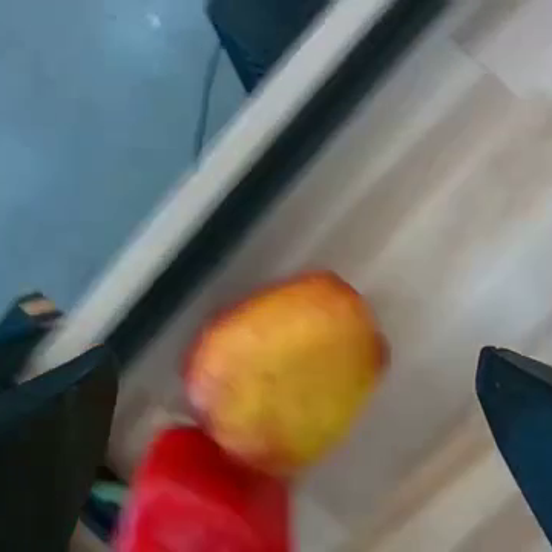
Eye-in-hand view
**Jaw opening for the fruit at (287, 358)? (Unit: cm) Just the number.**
7.6

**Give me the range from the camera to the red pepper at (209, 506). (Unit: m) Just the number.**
0.197

